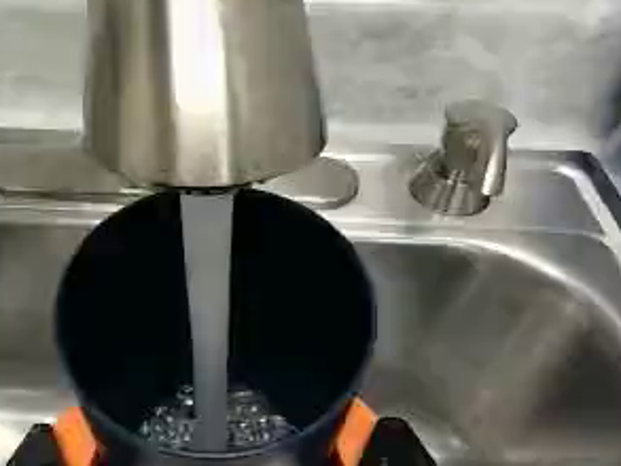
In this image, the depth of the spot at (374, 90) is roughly 40.2 centimeters.
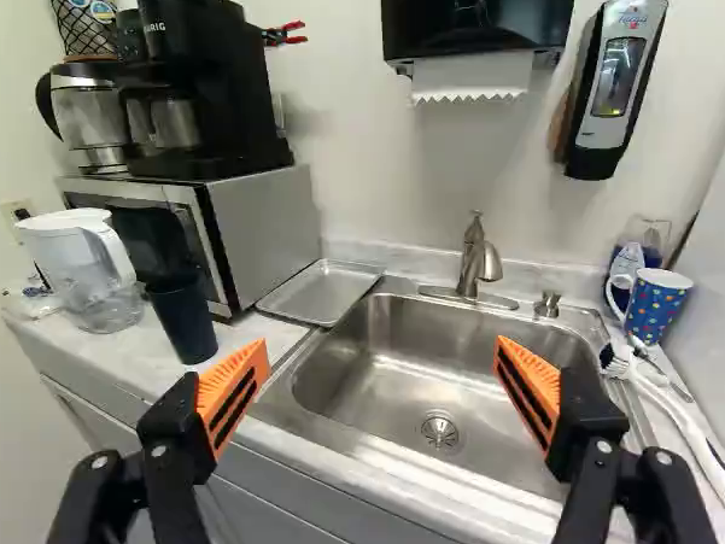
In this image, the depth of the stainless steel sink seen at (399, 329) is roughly 75.6 centimeters.
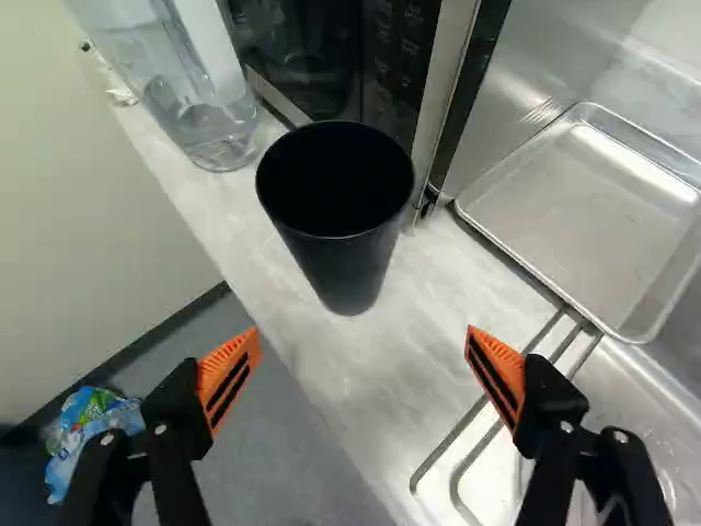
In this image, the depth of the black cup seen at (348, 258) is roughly 14.7 centimeters.
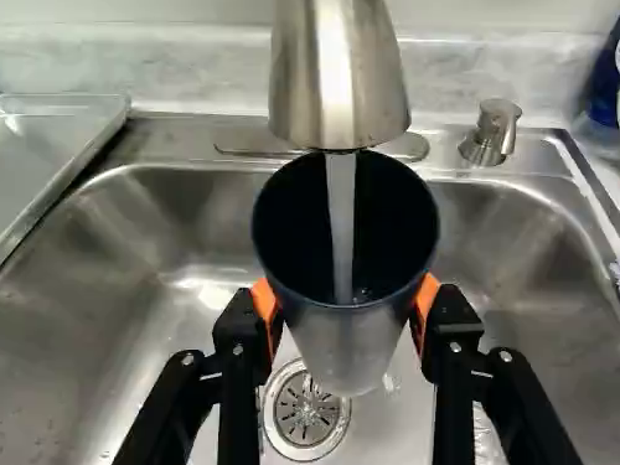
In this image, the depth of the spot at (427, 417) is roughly 34.8 centimeters.
